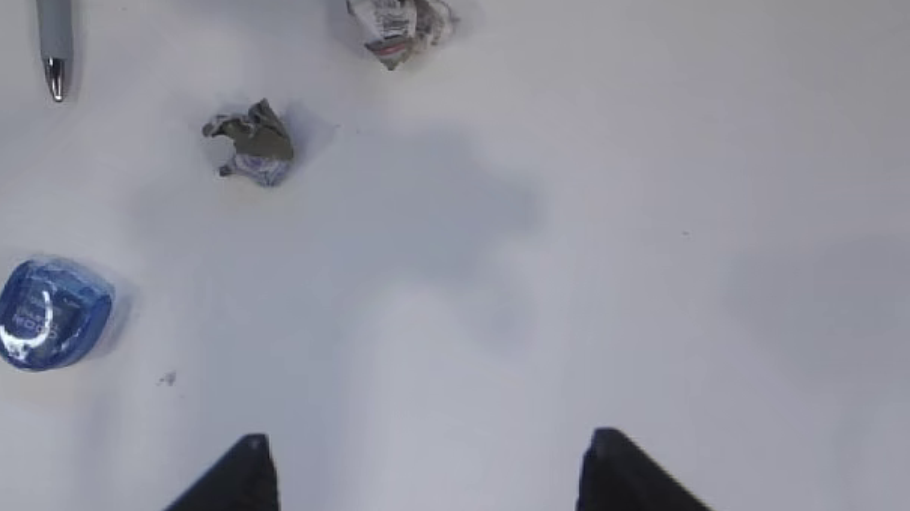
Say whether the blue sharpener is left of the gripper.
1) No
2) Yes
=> 2)
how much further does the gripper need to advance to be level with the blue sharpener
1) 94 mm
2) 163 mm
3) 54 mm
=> 2)
